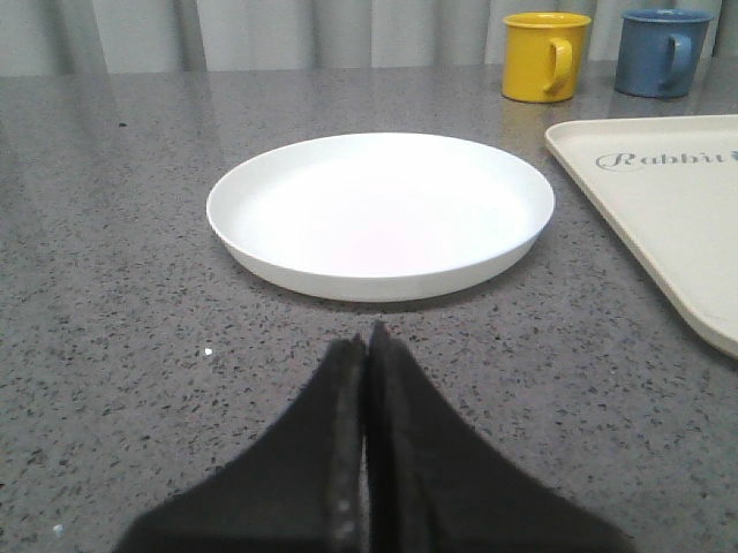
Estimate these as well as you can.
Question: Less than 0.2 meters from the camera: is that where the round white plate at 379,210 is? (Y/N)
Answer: N.

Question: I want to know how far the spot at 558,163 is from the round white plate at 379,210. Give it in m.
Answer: 0.145 meters.

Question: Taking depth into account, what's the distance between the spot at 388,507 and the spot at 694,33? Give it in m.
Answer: 0.550 meters.

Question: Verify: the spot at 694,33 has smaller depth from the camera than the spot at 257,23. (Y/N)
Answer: Y.

